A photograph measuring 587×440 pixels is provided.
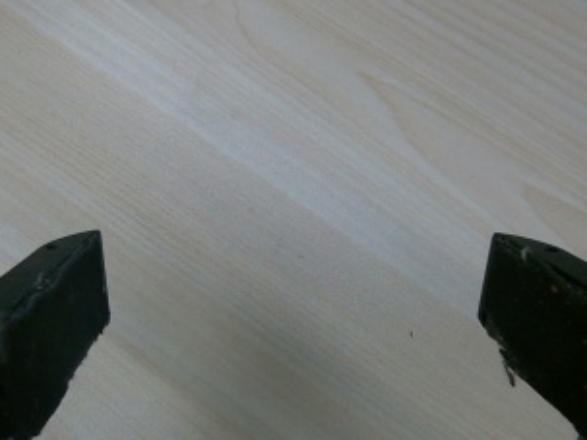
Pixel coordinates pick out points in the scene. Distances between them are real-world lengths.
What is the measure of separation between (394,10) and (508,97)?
2.70 inches

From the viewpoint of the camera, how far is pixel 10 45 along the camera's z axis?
0.17 meters

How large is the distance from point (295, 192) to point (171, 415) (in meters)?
0.10

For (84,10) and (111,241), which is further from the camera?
(84,10)

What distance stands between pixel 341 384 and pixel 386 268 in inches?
1.90

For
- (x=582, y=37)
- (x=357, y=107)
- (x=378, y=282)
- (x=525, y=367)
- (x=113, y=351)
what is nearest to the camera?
(x=525, y=367)

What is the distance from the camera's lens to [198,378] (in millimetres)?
148

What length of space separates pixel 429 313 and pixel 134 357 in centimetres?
11.3

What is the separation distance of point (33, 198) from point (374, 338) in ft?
0.47

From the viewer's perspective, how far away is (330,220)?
0.571 ft

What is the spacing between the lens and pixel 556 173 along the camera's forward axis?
7.85 inches

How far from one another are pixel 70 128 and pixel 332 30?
0.415ft

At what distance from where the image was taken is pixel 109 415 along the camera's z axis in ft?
0.46

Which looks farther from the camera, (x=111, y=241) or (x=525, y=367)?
(x=111, y=241)

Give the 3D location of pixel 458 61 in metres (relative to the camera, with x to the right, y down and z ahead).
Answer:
(0.078, -0.076, 0.208)

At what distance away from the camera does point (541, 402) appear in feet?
0.55

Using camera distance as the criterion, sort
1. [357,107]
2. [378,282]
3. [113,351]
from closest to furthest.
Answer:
[113,351], [378,282], [357,107]

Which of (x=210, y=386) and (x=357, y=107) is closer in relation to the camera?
(x=210, y=386)

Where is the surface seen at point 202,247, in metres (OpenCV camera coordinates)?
(-0.036, 0.011, 0.162)

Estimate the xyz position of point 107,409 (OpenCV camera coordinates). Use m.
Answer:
(-0.064, 0.066, 0.140)

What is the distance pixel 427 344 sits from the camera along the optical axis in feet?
0.55

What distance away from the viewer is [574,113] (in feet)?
0.69

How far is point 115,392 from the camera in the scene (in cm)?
14.2
